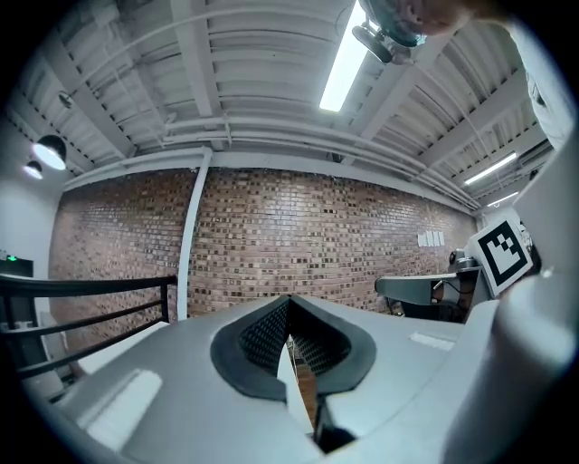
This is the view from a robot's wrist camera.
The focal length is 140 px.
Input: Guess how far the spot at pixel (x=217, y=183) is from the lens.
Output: Approximately 1.52 meters
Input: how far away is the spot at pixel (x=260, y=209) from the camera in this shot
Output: Approximately 1.53 meters
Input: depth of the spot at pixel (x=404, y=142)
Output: Approximately 1.68 meters
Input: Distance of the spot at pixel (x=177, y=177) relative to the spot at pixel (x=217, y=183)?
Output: Approximately 0.61 meters
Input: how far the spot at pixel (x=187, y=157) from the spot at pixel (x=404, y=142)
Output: Approximately 3.41 meters
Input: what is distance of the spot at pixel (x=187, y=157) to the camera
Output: Approximately 1.51 meters
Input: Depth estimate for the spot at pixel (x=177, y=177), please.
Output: Approximately 1.44 meters
